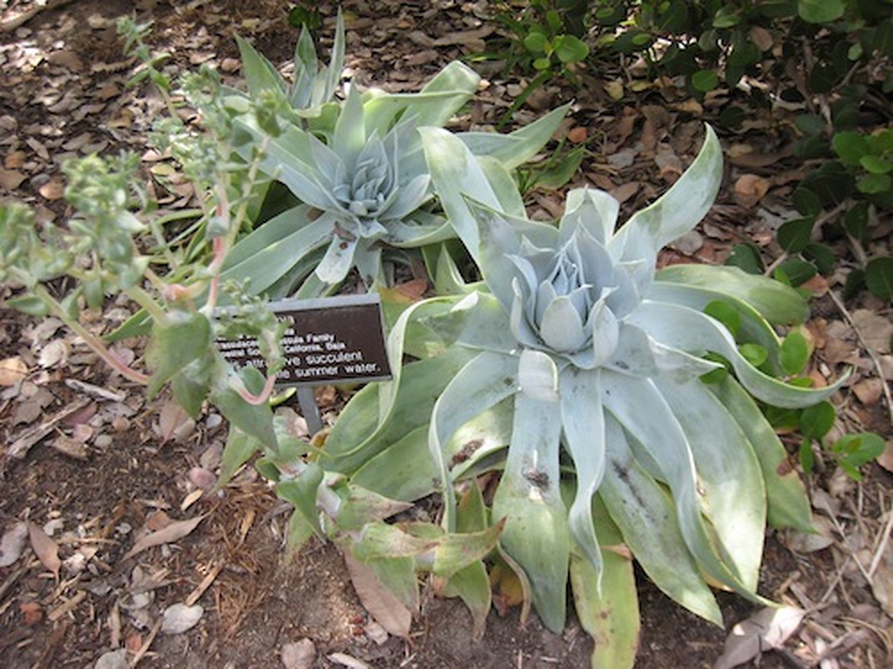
| Euclidean distance the rosette of leaves at (x=356, y=184) to the dry brown leaf at (x=379, y=600) (mm) | 422 |
| the pointed succulent leaf at (x=536, y=505)/the rosette of leaves at (x=356, y=184) closer to camera | pointed succulent leaf |
| the dry brown leaf at (x=379, y=600) observed depth (mm) | 1072 |
| farther object (the surface at (x=359, y=129) | the sign post) | surface at (x=359, y=129) |
| the surface at (x=588, y=409) observed depth (mm) | 1051 |
| camera-nearest of the surface at (x=770, y=116) and the surface at (x=102, y=473) | surface at (x=102, y=473) |
